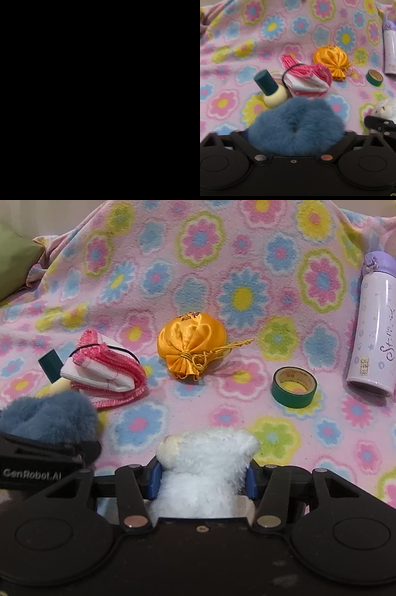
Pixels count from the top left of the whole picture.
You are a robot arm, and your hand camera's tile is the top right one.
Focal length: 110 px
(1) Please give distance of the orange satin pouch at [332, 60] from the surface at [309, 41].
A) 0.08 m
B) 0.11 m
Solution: A) 0.08 m
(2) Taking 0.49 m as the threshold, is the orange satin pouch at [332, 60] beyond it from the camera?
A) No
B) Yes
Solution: A) No
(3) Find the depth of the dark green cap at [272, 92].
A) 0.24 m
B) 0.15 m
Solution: B) 0.15 m
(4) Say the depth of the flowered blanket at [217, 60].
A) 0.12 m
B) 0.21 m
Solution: B) 0.21 m
